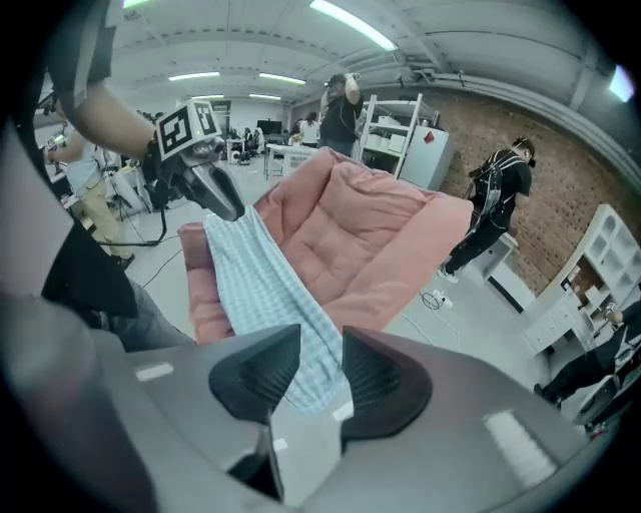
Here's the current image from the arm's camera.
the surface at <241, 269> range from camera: 40.7 centimeters.
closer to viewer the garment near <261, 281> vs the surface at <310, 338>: The surface at <310, 338>.
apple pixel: No apple in view.
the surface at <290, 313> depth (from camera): 30.6 centimeters.
